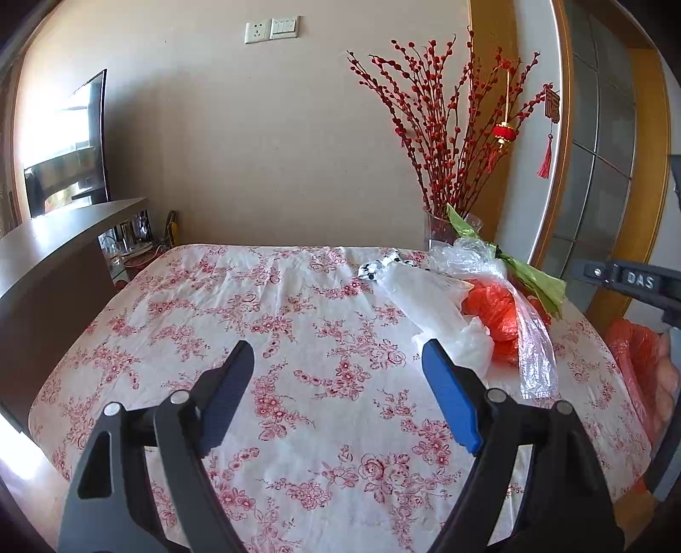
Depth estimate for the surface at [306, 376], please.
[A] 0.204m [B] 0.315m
A
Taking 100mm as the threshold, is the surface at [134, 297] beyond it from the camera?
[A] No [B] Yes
B
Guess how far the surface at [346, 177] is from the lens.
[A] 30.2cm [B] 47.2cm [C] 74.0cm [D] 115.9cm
C
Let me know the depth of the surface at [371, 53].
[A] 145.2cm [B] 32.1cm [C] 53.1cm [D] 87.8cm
C
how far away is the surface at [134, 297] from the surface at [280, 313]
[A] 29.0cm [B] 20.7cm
B
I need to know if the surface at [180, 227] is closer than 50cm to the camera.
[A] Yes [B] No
B
